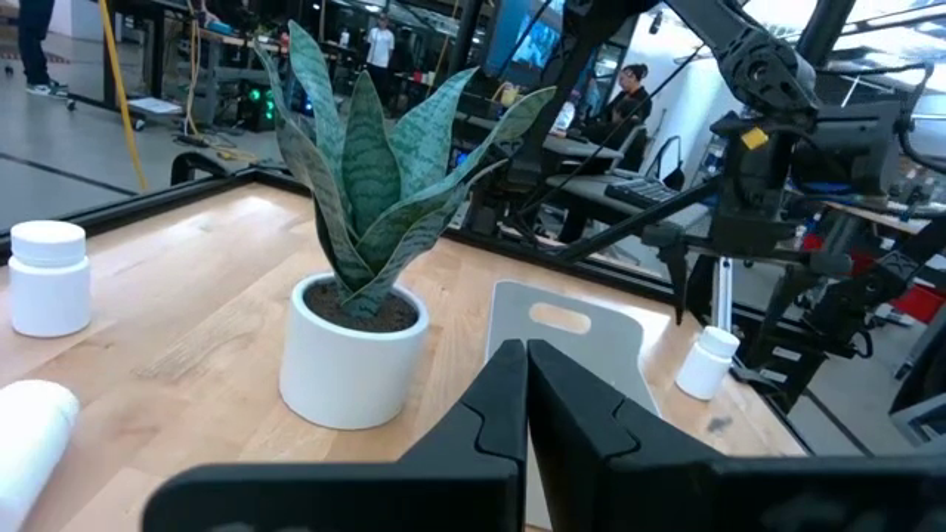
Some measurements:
With x counting up from the image's left edge, would assigning the white cylinder near [714, 348]'s x to the bottle near [50, 280] by mistake give an x that is too small or too large? -> too large
A puck slides from the bottle near [50, 280] horizontally toward the right border of the image. Will it go over the image's central vertical line? -> yes
In normalised coordinates running from -1 at the left edge to +1 at the right edge, is the white cylinder near [714, 348]'s horizontal coordinate negative or positive? -> positive
If the bottle near [50, 280] were perfectly sharp in this shot, would any blur on the white cylinder near [714, 348] come from it being in front of the focus or behind the focus? -> behind the focus
Would an on-camera flash light the white cylinder near [714, 348] less strongly than the bottle near [50, 280]? -> yes
